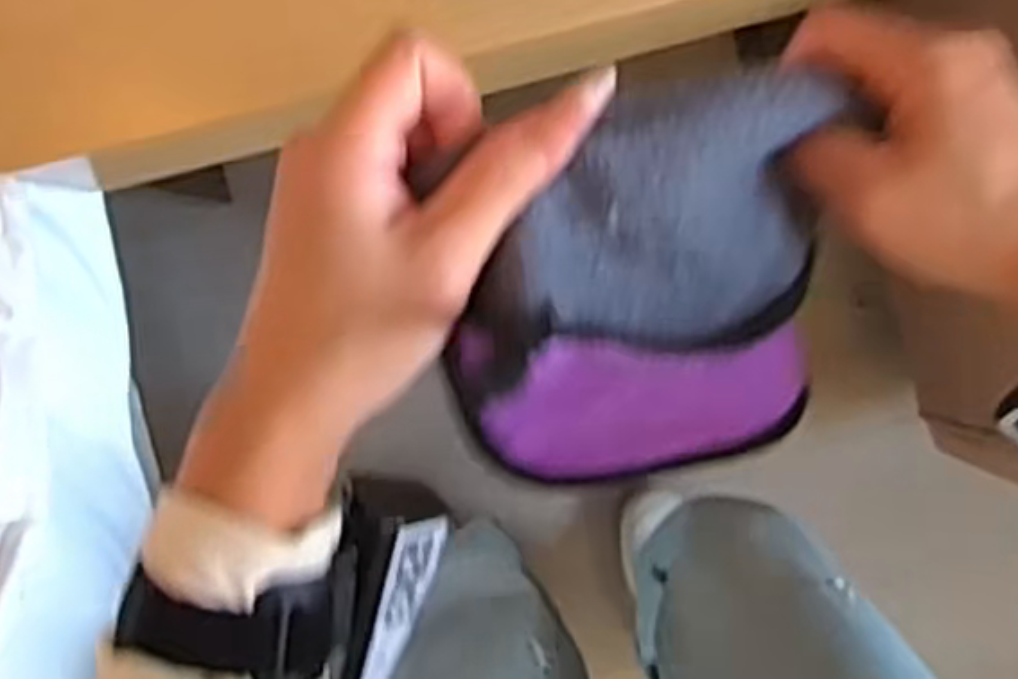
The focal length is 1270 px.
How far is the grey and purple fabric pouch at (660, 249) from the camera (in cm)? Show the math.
Opposite edges: (481, 448), (868, 103)
Actual size ≈ 15.9 cm
Size in the image = sqrt((868 - 481)^2 + (448 - 103)^2) = 518 px
Distance = focal length * actual size / size in the image = 1270 * 15.9 / 518 = 39.0 cm
